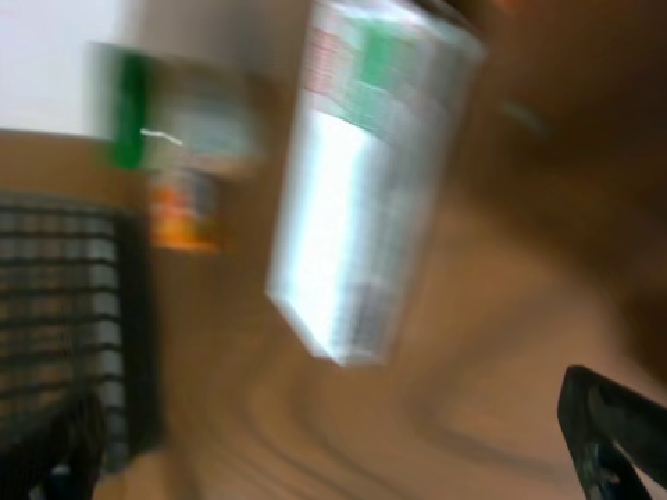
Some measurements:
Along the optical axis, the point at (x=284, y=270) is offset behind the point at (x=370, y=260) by 5cm.
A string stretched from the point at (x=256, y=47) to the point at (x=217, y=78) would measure 5cm.
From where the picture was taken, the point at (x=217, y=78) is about 27cm away.
